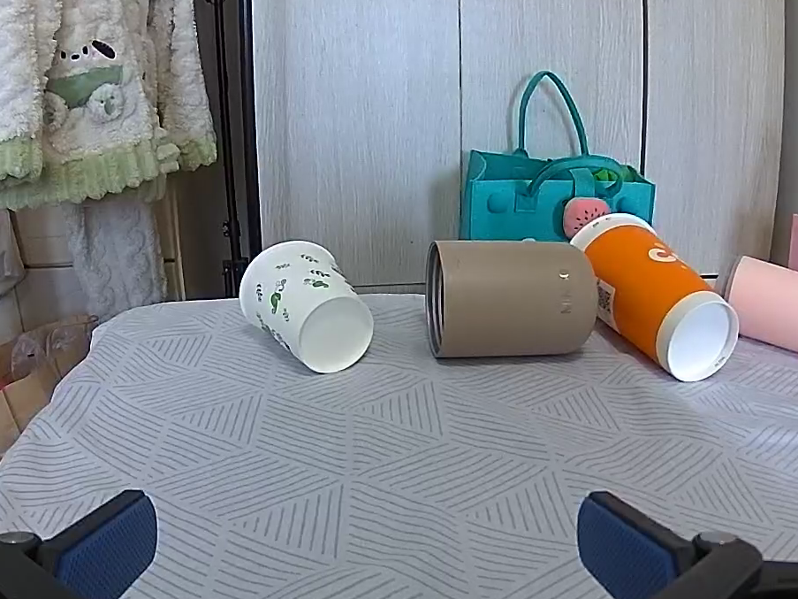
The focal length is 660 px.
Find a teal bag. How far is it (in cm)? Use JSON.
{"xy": [545, 186], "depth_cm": 90.3}
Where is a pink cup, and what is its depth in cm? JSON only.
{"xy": [792, 308], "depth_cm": 41.6}
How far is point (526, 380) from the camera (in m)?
0.395
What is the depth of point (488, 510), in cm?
27.6
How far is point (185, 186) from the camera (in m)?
1.231
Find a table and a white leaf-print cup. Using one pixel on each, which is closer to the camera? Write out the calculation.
Table: pixel (397, 468), depth ≈ 30.9 cm
White leaf-print cup: pixel (306, 308), depth ≈ 39.0 cm
Compare the depths: 30.9 < 39.0
Answer: table
